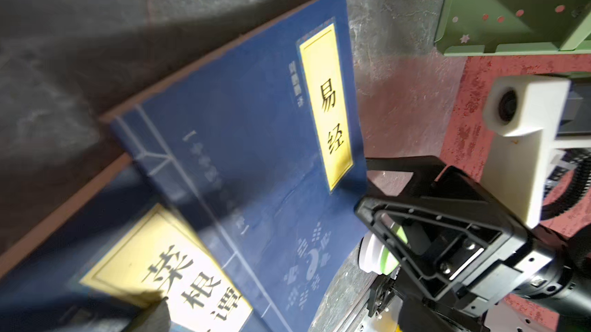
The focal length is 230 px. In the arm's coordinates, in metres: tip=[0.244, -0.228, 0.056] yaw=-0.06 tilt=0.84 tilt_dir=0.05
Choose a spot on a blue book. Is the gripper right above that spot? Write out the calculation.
Blue book: pixel (242, 134)
Where the gripper would land: (236, 268)
Offset right in the image ~ 0.008 m
Offset up in the image ~ 0.062 m
Image right, in the arm's axes = (cos(yaw), sin(yaw)) = (cos(-0.06), sin(-0.06)) = (0.998, -0.060)
Image up, in the arm's axes = (-sin(yaw), cos(yaw)) = (0.060, 0.998)
Move = offset right * image right + offset up * image up = 0.008 * (0.998, -0.060) + 0.062 * (0.060, 0.998) = (0.012, 0.061) m
Target = tip + move = (0.244, -0.228) + (0.012, 0.061) = (0.256, -0.167) m
Distance to move = sqrt(0.012**2 + 0.061**2) = 0.062 m
Lined up (within 0.02 m)? 0.062 >= 0.02, so no
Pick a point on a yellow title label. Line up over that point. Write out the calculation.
Yellow title label: pixel (319, 50)
Where the gripper would land: (236, 268)
Offset right in the image ~ 0.061 m
Offset up in the image ~ 0.094 m
Image right, in the arm's axes = (cos(yaw), sin(yaw)) = (cos(-0.06), sin(-0.06)) = (0.998, -0.060)
Image up, in the arm's axes = (-sin(yaw), cos(yaw)) = (0.060, 0.998)
Move = offset right * image right + offset up * image up = 0.061 * (0.998, -0.060) + 0.094 * (0.060, 0.998) = (0.067, 0.090) m
Target = tip + move = (0.244, -0.228) + (0.067, 0.090) = (0.311, -0.138) m
Distance to move = sqrt(0.067**2 + 0.090**2) = 0.112 m
Lined up already (within 0.02 m)? 0.112 >= 0.02, so no
